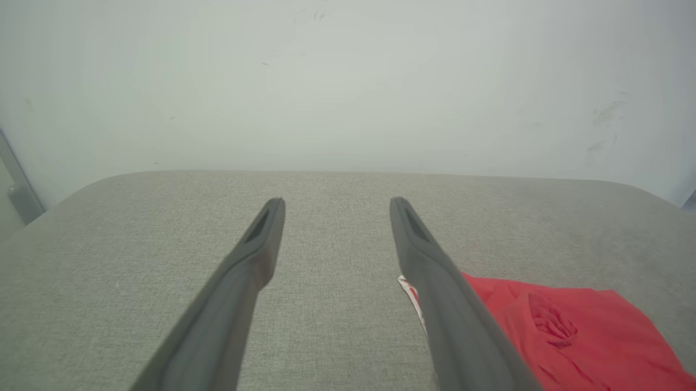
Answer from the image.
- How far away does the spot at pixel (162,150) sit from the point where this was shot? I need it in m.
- 0.60 metres
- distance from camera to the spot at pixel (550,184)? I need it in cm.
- 48 centimetres
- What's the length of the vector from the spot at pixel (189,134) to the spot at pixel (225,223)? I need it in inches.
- 14 inches
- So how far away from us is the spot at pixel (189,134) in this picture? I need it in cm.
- 59 centimetres
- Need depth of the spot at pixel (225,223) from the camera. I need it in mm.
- 326 millimetres
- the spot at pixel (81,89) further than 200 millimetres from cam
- yes
